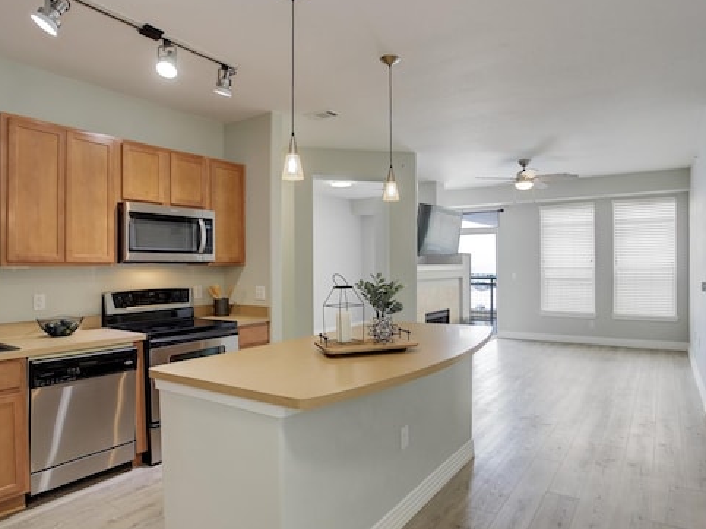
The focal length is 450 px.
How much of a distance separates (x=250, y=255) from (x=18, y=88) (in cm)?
200

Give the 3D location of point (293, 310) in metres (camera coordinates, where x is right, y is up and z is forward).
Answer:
(-0.64, -0.50, 4.96)

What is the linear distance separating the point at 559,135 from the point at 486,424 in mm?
3170

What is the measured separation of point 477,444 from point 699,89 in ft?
11.1

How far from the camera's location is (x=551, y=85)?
3.47 metres

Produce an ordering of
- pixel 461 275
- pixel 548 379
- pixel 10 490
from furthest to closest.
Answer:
1. pixel 461 275
2. pixel 548 379
3. pixel 10 490

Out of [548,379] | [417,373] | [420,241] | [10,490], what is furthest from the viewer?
[420,241]

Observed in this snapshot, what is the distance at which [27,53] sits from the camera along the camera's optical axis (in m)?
3.08

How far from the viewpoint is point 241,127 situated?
4.36 metres

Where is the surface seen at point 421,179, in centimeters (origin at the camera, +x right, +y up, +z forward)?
(112, 137, 721)

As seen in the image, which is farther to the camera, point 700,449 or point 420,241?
point 420,241

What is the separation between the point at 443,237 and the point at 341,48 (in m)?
4.57

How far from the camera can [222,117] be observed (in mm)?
4290

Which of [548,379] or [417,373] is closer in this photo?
[417,373]

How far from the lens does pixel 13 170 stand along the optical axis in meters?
2.94

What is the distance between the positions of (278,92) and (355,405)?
104 inches

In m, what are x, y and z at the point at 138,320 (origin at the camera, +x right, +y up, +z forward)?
(-1.71, -0.45, 3.72)

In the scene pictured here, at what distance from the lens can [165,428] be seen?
2140mm

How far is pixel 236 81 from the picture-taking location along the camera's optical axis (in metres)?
3.44

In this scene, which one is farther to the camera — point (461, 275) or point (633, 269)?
point (461, 275)

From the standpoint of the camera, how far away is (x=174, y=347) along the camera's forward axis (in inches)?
131

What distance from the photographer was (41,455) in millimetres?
2754

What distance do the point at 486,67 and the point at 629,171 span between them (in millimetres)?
4885
